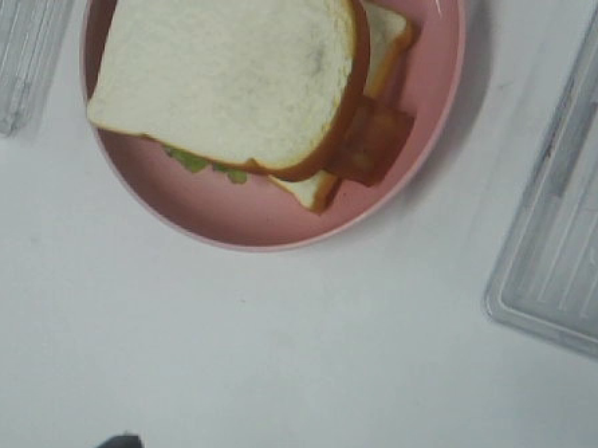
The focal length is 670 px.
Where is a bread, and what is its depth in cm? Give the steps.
Pixel: (248, 86)
Edges: (95, 90), (362, 90)
Apparent span = 362 - 95 = 267 px
True span ~ 13.8 cm
Distance from the camera = focal length * true span / apparent span = 670 * 13.8 / 267 = 34.6 cm
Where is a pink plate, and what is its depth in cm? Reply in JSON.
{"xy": [254, 215], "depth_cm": 36.5}
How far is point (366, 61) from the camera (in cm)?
31.5
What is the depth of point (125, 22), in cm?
33.3
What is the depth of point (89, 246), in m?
0.398
